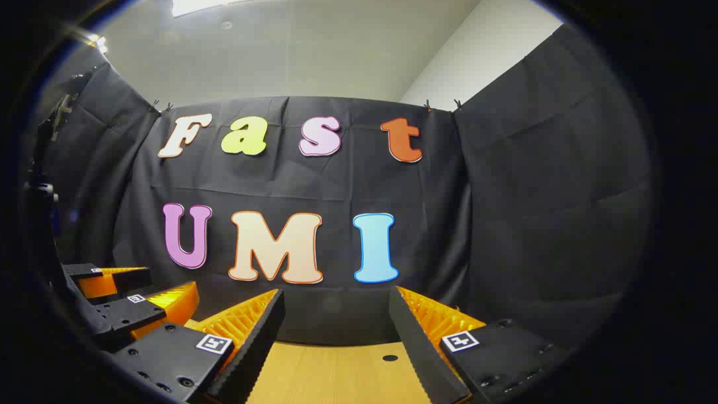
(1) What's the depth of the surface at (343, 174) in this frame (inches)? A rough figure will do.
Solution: 36 inches
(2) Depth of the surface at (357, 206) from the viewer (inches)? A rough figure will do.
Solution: 35 inches
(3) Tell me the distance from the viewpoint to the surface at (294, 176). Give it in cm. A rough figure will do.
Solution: 87 centimetres
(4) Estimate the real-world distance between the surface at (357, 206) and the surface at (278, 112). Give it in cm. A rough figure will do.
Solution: 69 centimetres
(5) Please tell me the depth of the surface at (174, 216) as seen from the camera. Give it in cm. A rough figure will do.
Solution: 68 centimetres
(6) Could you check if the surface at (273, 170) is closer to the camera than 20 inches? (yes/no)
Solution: No
